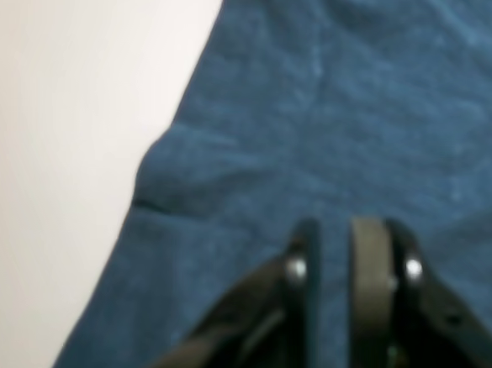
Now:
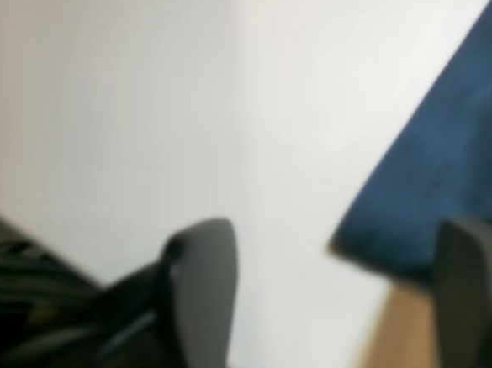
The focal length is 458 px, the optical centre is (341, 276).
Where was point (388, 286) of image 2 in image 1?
out of view
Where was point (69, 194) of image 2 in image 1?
out of view
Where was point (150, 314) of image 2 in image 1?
on the gripper
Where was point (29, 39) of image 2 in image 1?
out of view
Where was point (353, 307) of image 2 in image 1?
out of view
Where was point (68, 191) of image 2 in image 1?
out of view
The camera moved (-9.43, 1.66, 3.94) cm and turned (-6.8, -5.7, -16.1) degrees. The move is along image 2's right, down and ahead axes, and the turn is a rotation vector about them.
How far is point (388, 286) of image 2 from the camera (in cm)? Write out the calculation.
Same point in image 1: out of view, so can't triangulate
Estimated depth ~ 13.1 cm
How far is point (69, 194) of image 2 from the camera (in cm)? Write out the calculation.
Same point in image 1: out of view, so can't triangulate
Estimated depth ~ 14.0 cm
